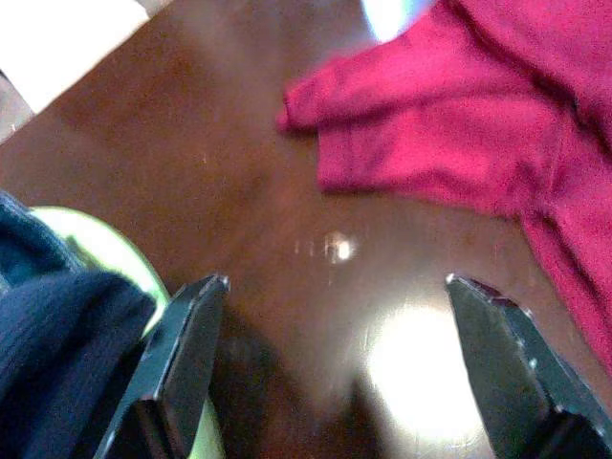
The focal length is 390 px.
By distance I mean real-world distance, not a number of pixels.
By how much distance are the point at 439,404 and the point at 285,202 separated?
154mm

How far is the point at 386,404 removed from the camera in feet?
0.616

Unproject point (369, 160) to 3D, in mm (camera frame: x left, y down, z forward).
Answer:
(-38, -44, 249)

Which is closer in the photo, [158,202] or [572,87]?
[572,87]

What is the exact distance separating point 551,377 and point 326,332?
0.511ft

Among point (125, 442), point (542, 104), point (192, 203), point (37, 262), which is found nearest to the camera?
point (125, 442)

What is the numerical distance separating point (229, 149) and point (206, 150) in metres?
0.025

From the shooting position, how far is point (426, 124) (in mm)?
241

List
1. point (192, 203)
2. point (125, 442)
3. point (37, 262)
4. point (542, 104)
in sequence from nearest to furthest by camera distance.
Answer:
1. point (125, 442)
2. point (37, 262)
3. point (542, 104)
4. point (192, 203)

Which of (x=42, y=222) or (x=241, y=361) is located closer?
(x=42, y=222)

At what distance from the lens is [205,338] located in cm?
9.2

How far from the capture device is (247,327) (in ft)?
0.781

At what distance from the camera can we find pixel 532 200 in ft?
0.653

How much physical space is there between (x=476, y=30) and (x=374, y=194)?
0.428 feet

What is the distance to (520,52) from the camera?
0.225 metres

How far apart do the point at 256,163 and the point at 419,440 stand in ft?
0.687

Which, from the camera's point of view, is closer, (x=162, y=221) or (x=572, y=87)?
(x=572, y=87)

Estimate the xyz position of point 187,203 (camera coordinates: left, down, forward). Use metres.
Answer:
(0.097, -0.020, 0.308)

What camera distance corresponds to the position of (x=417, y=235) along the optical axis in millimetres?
220

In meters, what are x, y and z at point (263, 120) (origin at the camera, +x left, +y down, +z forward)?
(0.038, -0.087, 0.314)

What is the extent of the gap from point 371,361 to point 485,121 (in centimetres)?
14.9

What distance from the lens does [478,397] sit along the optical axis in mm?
88

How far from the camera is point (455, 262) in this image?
0.204 metres
